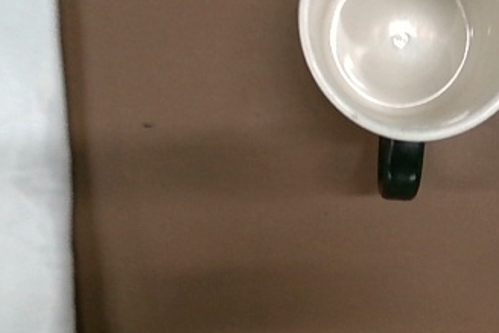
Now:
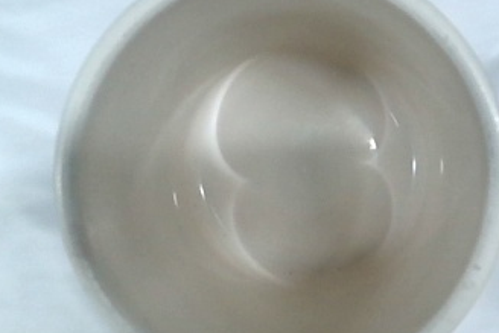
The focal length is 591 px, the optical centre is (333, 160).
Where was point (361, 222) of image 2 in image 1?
out of view
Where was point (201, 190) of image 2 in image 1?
out of view
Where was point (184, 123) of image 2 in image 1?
out of view
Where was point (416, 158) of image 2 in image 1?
out of view
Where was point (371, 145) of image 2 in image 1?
out of view
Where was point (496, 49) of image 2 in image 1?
out of view
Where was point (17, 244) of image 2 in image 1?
out of view
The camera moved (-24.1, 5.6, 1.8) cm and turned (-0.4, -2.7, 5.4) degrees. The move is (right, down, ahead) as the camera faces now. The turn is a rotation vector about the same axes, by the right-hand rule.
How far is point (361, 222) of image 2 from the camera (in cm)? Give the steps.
Match in image 1: out of view, so can't triangulate
Estimated depth ~ 19.5 cm
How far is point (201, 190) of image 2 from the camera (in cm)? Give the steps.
Match in image 1: out of view, so can't triangulate
Estimated depth ~ 18.4 cm
